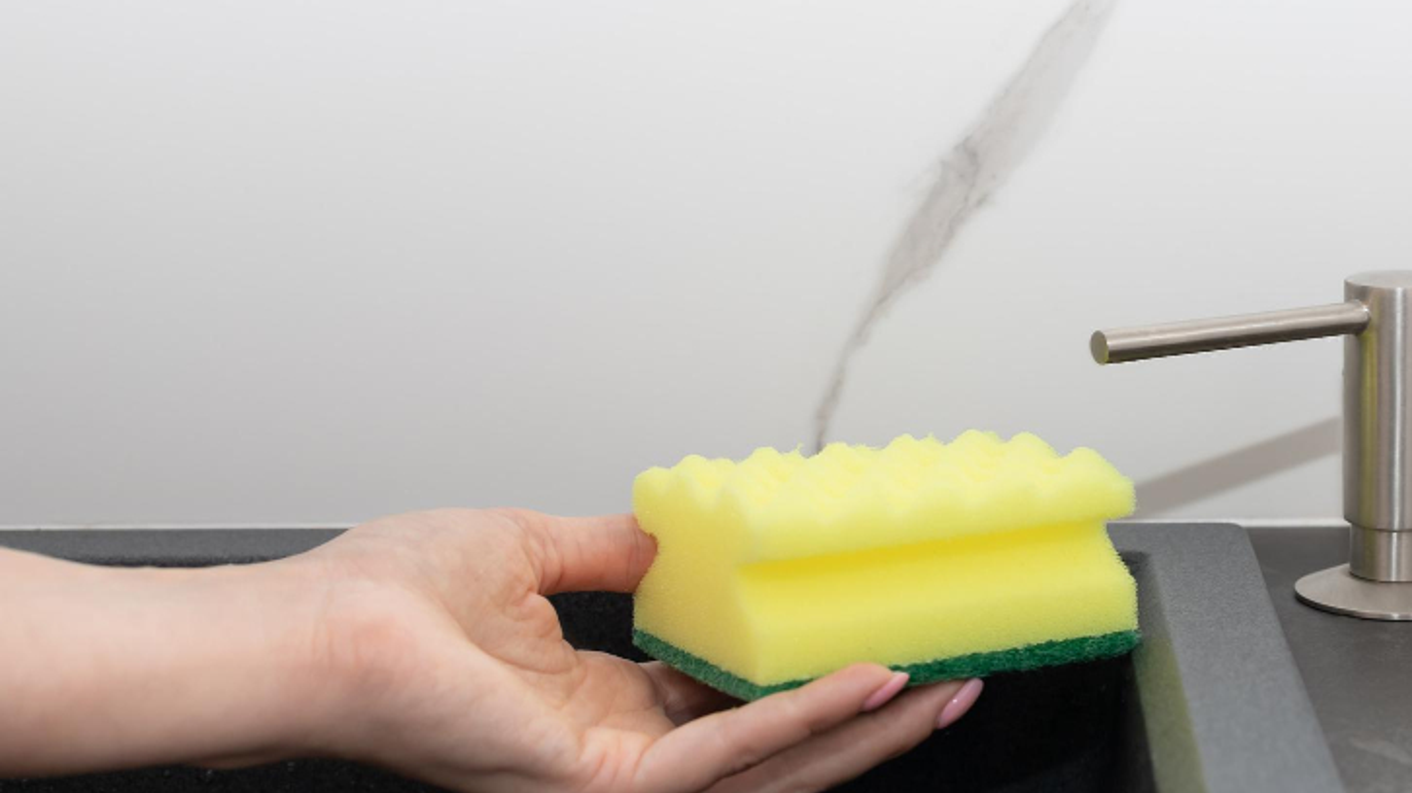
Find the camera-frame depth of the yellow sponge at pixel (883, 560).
66.5 cm
